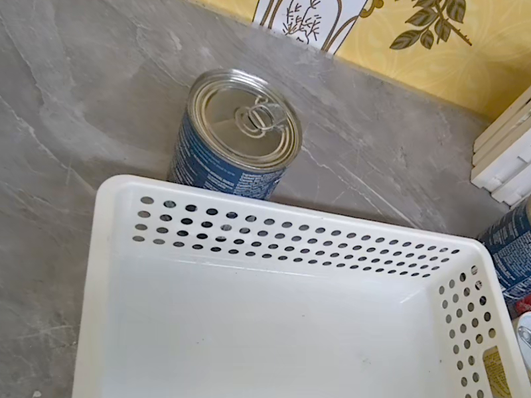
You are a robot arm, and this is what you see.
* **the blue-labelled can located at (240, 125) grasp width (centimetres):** 8.5
